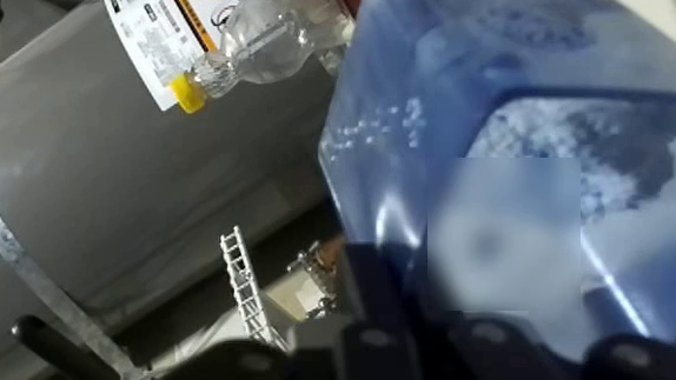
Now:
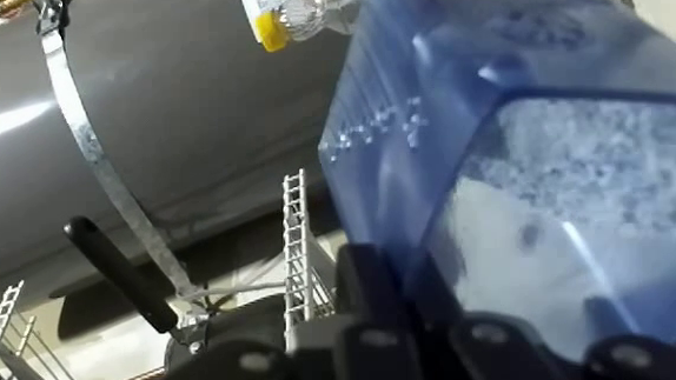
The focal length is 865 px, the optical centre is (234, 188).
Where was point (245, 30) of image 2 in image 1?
[147, 100]
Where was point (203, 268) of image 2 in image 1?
[143, 349]
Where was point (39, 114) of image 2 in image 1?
out of view
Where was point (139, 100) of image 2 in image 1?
[51, 189]
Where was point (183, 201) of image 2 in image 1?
[111, 285]
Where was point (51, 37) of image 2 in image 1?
out of view
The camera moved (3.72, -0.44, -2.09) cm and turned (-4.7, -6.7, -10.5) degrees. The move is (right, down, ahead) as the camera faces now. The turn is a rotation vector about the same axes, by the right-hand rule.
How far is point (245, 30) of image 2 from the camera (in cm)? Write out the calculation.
In image 1: (147, 100)
Lens distortion: small
Without the rotation = (147, 100) rotated by (4.7, 6.7, 10.5) degrees = (272, 23)
Disparity in x = 272 - 245 = 27 px
Pixels from centre = 272 - 234 = 38 px
Depth = (focal length · move right - pixels from centre · move ahead) / disparity = (865 · 3.72 - 38 · (-2.09)) / 27 = (3217.8 - (-79.42)) / 27 = 3297.22 / 27 = 122.1 cm
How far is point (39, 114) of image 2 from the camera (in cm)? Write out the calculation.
In image 1: out of view, so can't triangulate
Estimated depth ≈ 132.1 cm
